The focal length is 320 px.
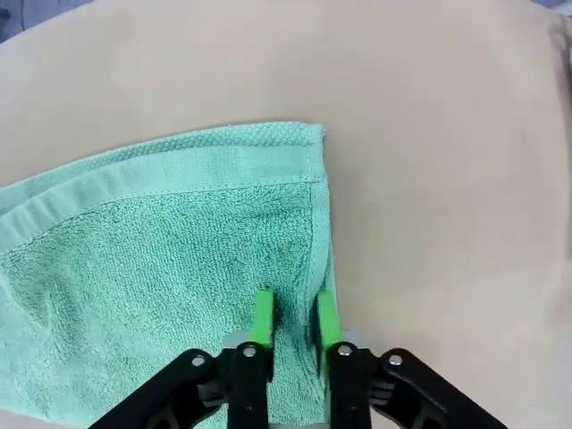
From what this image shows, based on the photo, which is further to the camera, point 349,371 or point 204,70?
point 204,70

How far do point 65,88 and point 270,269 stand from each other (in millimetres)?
147

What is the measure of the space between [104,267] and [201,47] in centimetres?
11.6

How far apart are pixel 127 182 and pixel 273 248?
0.076 metres

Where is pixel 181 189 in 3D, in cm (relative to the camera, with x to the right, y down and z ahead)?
(-4.7, -1.4, 13.9)

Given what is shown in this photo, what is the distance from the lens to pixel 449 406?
0.235ft

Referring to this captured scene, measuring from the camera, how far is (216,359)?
9.5 centimetres

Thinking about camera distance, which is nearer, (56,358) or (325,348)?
(325,348)

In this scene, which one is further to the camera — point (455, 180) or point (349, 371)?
point (455, 180)

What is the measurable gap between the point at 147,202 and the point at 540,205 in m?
0.214

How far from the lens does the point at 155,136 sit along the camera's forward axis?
144 mm

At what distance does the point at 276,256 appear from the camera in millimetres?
137

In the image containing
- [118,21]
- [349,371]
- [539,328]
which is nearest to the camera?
[349,371]

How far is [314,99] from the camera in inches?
5.54

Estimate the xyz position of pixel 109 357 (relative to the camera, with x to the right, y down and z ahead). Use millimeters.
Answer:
(-97, 74, 147)

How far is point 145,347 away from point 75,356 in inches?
1.94

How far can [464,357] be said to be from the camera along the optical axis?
0.171 metres

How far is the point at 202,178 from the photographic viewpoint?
138 mm

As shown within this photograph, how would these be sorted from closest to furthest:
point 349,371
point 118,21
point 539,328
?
1. point 349,371
2. point 118,21
3. point 539,328

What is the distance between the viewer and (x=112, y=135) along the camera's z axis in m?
0.144

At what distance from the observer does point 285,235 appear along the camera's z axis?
13.6 centimetres

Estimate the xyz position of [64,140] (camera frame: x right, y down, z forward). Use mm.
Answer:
(-121, -44, 144)

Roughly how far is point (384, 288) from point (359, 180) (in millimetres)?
57
